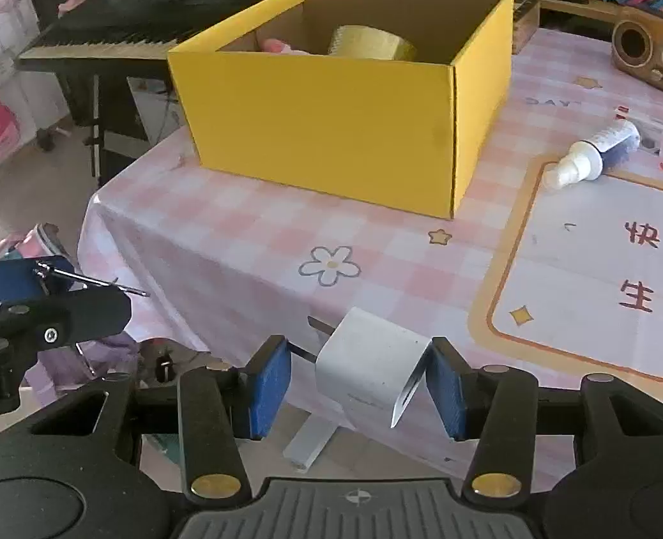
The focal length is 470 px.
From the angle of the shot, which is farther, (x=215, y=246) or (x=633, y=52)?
(x=633, y=52)

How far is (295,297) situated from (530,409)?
239 millimetres

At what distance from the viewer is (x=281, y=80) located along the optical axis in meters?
0.307

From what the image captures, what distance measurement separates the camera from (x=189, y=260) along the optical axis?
363 millimetres

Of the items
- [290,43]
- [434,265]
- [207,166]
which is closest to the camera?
[434,265]

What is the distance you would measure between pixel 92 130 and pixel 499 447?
145.7cm

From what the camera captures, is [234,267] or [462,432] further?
[234,267]

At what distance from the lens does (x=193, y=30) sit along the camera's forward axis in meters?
0.731

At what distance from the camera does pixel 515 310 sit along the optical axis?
0.888ft

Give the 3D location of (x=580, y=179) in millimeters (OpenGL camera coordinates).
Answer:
(190, 66, -326)

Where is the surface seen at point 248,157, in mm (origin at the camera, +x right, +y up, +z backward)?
(-68, 91, -381)

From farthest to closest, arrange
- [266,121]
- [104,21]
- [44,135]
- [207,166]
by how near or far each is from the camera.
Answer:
[44,135]
[104,21]
[207,166]
[266,121]

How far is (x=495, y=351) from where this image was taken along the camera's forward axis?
0.836 ft

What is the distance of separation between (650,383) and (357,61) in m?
0.257

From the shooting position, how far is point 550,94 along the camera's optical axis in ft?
1.477

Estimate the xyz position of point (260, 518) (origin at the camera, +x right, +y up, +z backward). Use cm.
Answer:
(-0.9, -3.1, -5.3)

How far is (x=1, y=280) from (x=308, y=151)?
0.232m

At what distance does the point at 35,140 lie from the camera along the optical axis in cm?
218.7

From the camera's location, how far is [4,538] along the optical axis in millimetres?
42

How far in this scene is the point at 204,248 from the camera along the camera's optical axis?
0.348 meters

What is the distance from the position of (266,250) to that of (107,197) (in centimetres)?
19.6

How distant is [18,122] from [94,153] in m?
1.285

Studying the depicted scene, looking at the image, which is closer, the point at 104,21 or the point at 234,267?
the point at 234,267
